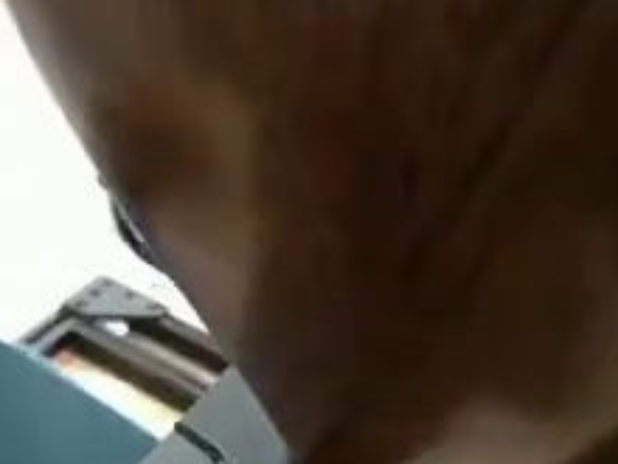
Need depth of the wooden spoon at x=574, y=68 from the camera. 2.2 inches, roughly.
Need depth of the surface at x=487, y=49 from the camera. 2.2 inches, roughly.
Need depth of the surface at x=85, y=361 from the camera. 23.9 inches, roughly.
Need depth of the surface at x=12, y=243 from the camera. 87.9 inches, roughly.
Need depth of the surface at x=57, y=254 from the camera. 88.6 inches, roughly.
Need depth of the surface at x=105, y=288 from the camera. 26.2 inches, roughly.
